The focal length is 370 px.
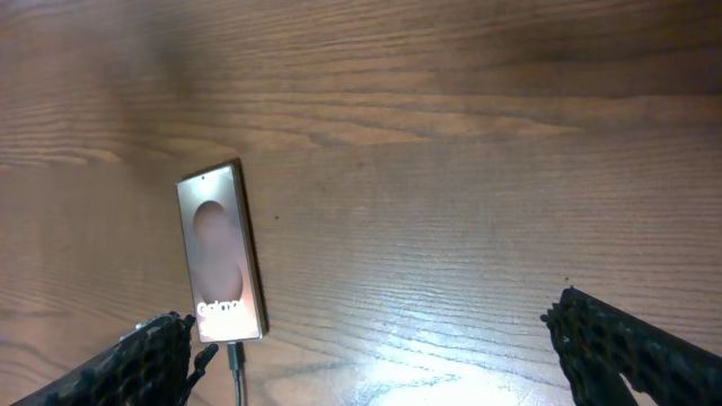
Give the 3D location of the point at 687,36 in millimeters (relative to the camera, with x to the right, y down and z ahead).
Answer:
(206, -103, 227)

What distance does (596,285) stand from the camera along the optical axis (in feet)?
0.789

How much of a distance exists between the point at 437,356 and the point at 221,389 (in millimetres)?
215

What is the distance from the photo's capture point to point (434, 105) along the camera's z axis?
283 millimetres

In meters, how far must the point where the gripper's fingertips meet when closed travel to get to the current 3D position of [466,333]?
0.202

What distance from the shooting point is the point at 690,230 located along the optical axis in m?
0.223

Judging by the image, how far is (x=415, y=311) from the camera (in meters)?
0.284

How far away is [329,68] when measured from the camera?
318 mm

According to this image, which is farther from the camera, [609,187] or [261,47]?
[261,47]

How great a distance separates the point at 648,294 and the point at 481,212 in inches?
4.47

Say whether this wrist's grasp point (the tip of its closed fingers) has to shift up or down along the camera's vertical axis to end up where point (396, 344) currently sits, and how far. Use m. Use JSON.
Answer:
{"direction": "down", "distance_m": 0.078}

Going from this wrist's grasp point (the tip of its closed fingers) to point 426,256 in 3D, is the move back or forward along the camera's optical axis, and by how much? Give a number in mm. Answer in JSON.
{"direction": "forward", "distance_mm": 187}

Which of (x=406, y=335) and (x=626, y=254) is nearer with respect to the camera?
(x=626, y=254)

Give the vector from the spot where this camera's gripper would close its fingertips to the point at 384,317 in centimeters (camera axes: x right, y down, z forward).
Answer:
(2.1, 5.8, 19.8)

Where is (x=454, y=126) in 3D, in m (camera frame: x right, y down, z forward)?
(0.073, -0.057, 0.277)

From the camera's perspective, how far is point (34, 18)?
479 millimetres

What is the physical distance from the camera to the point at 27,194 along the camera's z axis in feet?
1.554

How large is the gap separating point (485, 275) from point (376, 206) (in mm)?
98

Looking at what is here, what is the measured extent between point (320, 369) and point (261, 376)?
0.063 meters

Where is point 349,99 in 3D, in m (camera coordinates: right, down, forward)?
(-0.007, -0.086, 0.310)

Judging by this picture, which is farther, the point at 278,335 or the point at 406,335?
the point at 278,335

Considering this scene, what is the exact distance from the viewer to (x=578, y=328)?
87mm

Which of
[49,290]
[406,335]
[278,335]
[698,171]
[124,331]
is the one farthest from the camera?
[49,290]

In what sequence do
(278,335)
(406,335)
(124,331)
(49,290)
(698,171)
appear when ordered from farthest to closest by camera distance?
(49,290)
(124,331)
(278,335)
(406,335)
(698,171)

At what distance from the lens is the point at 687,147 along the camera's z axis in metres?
0.225

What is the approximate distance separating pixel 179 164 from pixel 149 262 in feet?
0.365

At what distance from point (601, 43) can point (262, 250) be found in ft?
1.012
